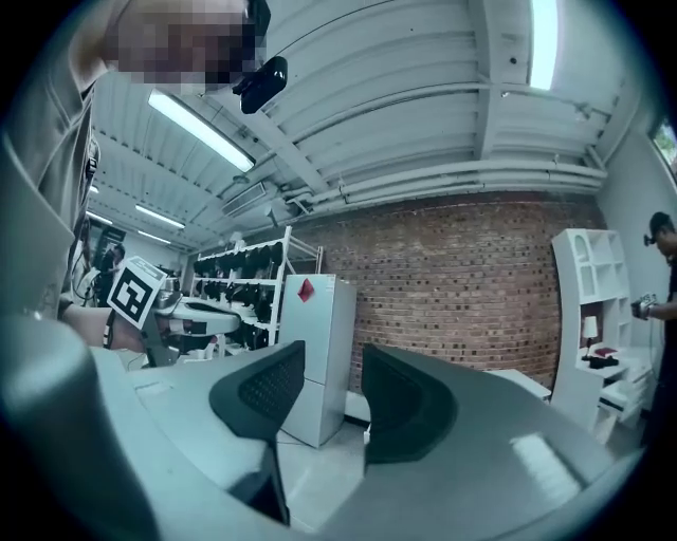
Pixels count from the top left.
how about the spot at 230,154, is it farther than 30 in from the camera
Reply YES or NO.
YES.
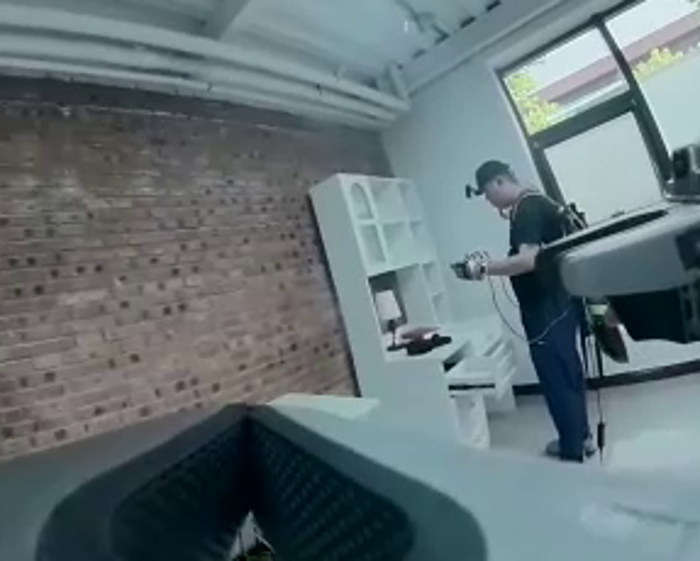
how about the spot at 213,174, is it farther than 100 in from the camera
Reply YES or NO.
NO.
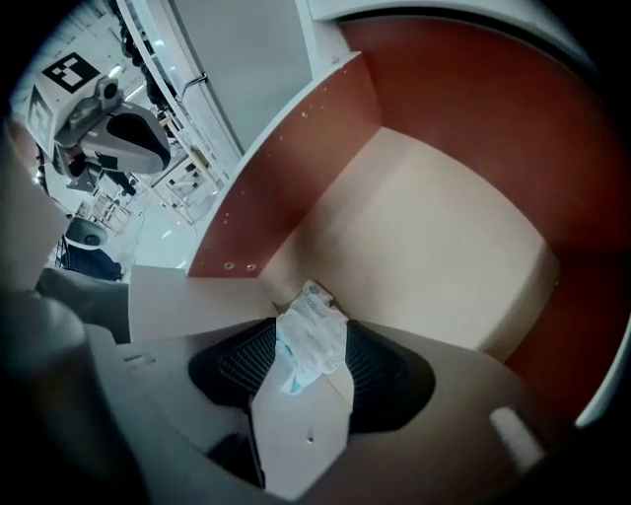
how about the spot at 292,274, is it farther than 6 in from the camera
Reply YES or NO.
YES.
